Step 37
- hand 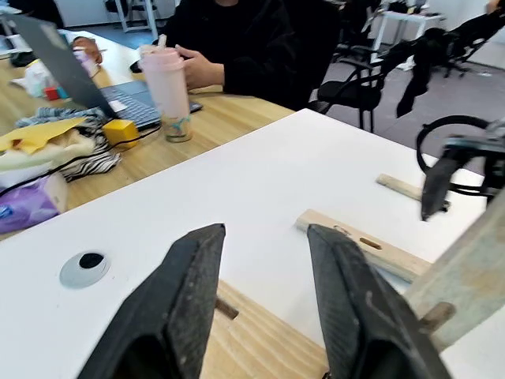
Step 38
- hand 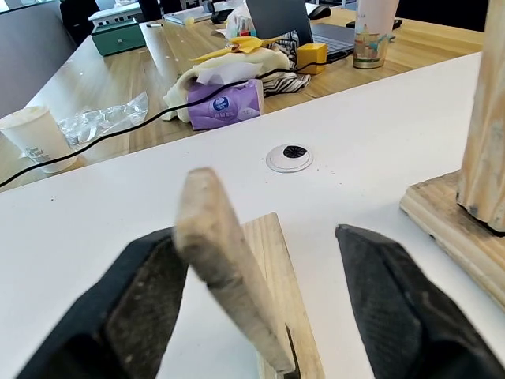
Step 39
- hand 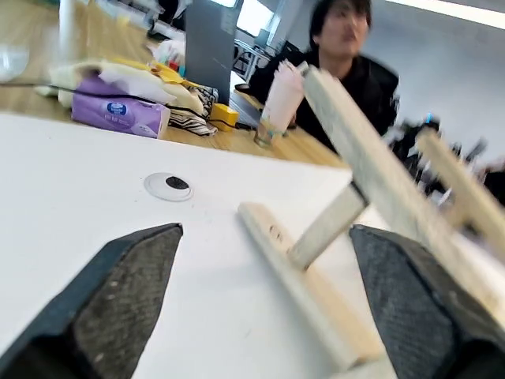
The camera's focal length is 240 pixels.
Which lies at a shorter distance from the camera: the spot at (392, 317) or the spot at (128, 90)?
The spot at (392, 317)

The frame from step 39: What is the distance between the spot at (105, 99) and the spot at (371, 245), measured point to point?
~428 mm

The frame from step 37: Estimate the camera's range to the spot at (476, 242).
~123 mm

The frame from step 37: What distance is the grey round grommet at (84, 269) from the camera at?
~317 mm

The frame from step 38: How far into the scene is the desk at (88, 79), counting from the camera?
~691 mm

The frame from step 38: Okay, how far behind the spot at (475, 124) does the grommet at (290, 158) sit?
~159 mm

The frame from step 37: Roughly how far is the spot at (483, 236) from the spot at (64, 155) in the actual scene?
~537 mm

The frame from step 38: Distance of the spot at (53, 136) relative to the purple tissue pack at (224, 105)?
~263 mm

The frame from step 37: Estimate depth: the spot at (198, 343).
~67 mm

